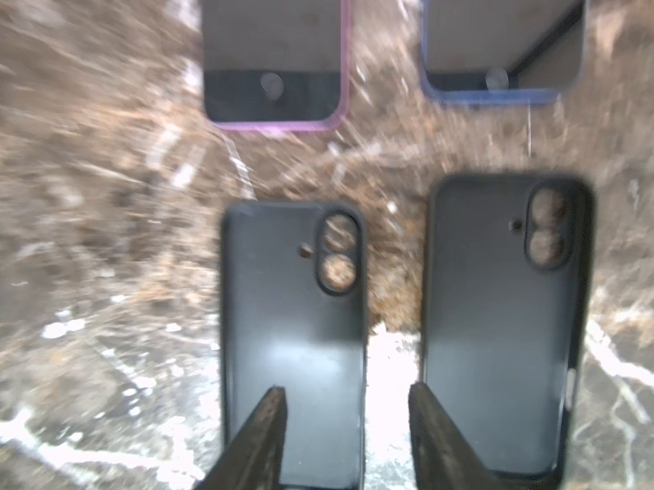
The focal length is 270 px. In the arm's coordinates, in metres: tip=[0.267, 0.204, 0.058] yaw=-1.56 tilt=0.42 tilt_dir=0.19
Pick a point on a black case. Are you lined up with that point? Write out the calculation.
Black case: at (295, 338)
Going straight down, the gripper lands at: (352, 344)
Error right in the picture ≈ -0.030 m
Error up in the picture ≈ 0.002 m
Picture right, in the arm's axes = (cos(yaw), sin(yaw)) = (cos(-1.56), sin(-1.56)) = (0.011, -1.000)
Picture up, in the arm's axes = (-sin(yaw), cos(yaw)) = (1.000, 0.011)
Move = error right × picture right + error up × picture up = -0.030 × (0.011, -1.000) + 0.002 × (1.000, 0.011) = (0.002, 0.030) m
Target = tip + move = (0.267, 0.204) + (0.002, 0.030) = (0.269, 0.234) m
Distance to move = √(0.002² + 0.030²) = 0.030 m
Lined up (within 0.02 m)? 0.030 ≥ 0.02, so no
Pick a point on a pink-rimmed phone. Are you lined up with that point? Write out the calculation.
Pink-rimmed phone: at (274, 63)
Going straight down, the gripper lands at: (352, 344)
Error right in the picture ≈ -0.037 m
Error up in the picture ≈ 0.128 m
Picture right, in the arm's axes = (cos(yaw), sin(yaw)) = (cos(-1.56), sin(-1.56)) = (0.011, -1.000)
Picture up, in the arm's axes = (-sin(yaw), cos(yaw)) = (1.000, 0.011)
Move = error right × picture right + error up × picture up = -0.037 × (0.011, -1.000) + 0.128 × (1.000, 0.011) = (0.128, 0.038) m
Target = tip + move = (0.267, 0.204) + (0.128, 0.038) = (0.395, 0.242) m
Distance to move = √(0.128² + 0.038²) = 0.134 m
Lined up (within 0.02 m)? 0.134 ≥ 0.02, so no
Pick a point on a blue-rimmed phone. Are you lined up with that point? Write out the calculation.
Blue-rimmed phone: at (504, 46)
Going straight down, the gripper lands at: (352, 344)
Error right in the picture ≈ 0.069 m
Error up in the picture ≈ 0.132 m
Picture right, in the arm's axes = (cos(yaw), sin(yaw)) = (cos(-1.56), sin(-1.56)) = (0.011, -1.000)
Picture up, in the arm's axes = (-sin(yaw), cos(yaw)) = (1.000, 0.011)
Move = error right × picture right + error up × picture up = 0.069 × (0.011, -1.000) + 0.132 × (1.000, 0.011) = (0.133, -0.068) m
Target = tip + move = (0.267, 0.204) + (0.133, -0.068) = (0.400, 0.136) m
Distance to move = √(0.133² + (-0.068)²) = 0.149 m
Lined up (within 0.02 m)? 0.149 ≥ 0.02, so no
